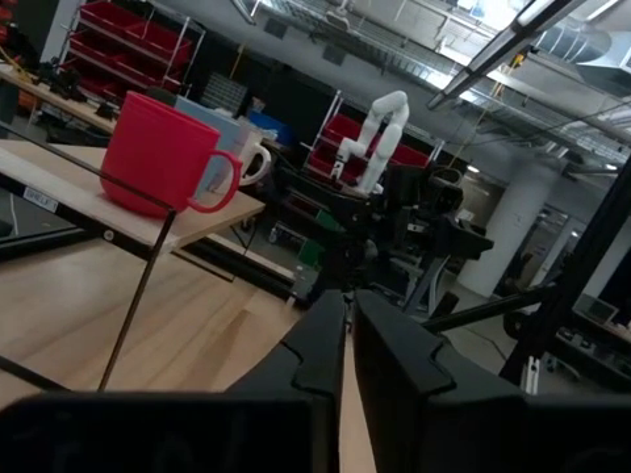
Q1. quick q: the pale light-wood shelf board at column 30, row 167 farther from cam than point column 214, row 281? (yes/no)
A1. No

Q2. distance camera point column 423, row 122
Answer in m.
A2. 4.528 m, roughly.

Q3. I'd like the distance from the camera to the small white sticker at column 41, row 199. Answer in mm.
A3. Depth: 318 mm.

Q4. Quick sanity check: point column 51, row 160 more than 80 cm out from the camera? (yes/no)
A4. No

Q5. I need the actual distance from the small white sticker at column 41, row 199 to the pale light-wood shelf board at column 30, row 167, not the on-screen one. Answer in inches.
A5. About 2.1 in, straight-line.

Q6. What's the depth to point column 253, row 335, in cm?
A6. That's 58.0 cm.

